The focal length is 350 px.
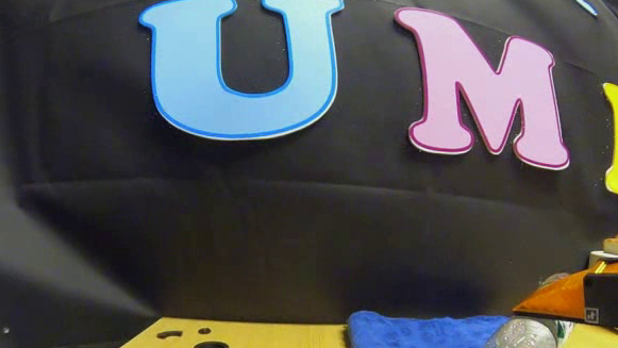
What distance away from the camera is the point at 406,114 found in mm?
520

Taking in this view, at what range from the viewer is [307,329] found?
21.16 inches

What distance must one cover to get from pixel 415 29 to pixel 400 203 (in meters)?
0.345

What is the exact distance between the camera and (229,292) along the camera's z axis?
0.540 meters

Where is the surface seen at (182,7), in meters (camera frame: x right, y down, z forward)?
(-0.182, -0.336, 0.484)

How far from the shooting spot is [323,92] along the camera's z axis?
506mm

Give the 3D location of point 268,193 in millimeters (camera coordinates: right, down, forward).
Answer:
(-61, 33, 506)

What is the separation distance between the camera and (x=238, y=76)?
0.496 meters

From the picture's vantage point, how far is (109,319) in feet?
1.640

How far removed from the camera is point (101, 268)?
0.504 meters

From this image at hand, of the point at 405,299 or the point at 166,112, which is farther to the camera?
the point at 405,299

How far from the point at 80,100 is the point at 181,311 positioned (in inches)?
18.99

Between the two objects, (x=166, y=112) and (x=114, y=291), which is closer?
(x=166, y=112)

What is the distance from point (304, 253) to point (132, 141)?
0.344 meters

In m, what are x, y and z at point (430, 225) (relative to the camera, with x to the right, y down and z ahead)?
(0.200, 0.082, 0.522)

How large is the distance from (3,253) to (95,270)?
7.41 inches

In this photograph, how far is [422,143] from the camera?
0.516m

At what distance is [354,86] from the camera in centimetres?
51.5

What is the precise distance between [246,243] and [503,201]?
1.493ft

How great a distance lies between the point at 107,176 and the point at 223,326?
1.209ft

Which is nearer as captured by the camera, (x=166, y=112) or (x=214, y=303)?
(x=166, y=112)
